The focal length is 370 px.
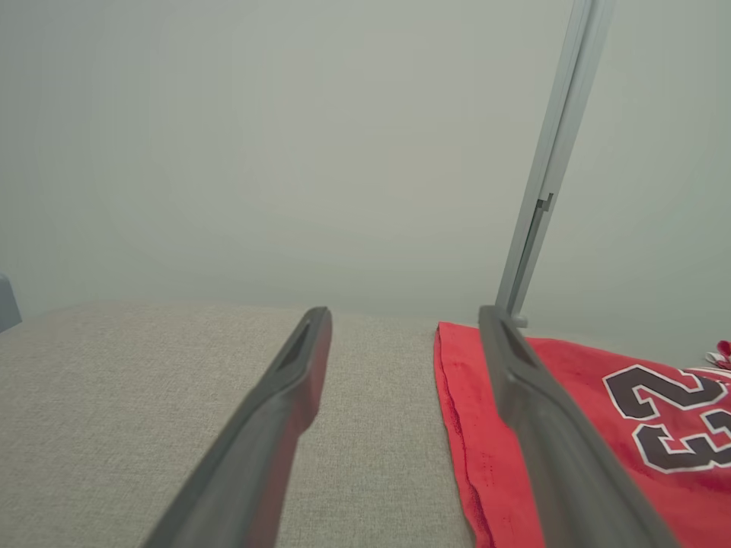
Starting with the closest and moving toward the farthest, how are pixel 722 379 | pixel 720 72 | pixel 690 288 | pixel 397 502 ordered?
pixel 397 502 → pixel 722 379 → pixel 720 72 → pixel 690 288

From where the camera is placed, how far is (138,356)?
0.35 meters

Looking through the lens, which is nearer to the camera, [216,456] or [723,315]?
[216,456]

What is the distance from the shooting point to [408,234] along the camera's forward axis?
0.71 meters

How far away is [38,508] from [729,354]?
677 millimetres

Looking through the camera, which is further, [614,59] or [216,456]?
[614,59]

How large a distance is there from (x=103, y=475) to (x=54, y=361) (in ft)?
0.52

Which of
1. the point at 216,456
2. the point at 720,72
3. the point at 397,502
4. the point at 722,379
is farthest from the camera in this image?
the point at 720,72

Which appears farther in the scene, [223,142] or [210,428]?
[223,142]

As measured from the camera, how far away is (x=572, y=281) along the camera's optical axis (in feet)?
2.46

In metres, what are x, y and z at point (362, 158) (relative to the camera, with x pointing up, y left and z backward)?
(0.199, 0.003, -0.661)

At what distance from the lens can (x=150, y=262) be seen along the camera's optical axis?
73.5cm

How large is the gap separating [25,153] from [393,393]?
29.22 inches

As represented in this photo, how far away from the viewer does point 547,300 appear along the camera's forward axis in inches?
30.18

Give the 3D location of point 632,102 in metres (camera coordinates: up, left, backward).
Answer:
(0.308, -0.473, -0.615)

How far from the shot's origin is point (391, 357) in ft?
1.20

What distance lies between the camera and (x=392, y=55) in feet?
1.98

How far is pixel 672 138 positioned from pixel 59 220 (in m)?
1.12

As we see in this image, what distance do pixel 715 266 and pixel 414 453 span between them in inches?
34.66

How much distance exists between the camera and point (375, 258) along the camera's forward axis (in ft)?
2.38

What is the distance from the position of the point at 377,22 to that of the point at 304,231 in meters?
0.36

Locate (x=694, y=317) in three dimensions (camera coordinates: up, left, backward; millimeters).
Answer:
(-98, -763, -766)

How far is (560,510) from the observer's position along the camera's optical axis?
0.06m
